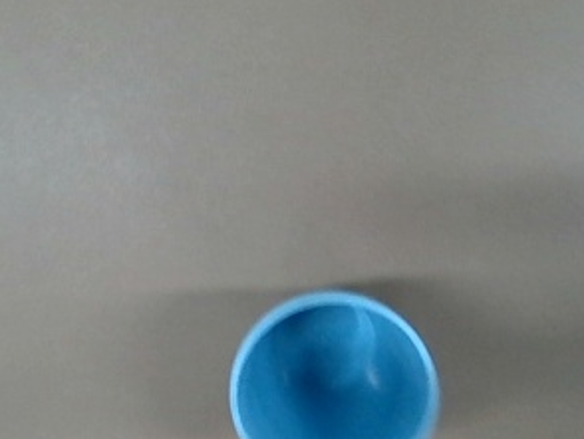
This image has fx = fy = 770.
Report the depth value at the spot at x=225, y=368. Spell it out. Forty centimetres
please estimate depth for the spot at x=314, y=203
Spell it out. Forty centimetres
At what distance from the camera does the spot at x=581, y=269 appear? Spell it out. Forty centimetres
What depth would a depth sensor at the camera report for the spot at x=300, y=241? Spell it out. Forty centimetres
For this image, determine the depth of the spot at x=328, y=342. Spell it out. Forty centimetres
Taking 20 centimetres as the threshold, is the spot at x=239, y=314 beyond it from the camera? Yes
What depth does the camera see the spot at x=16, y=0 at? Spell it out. Thirty-nine centimetres
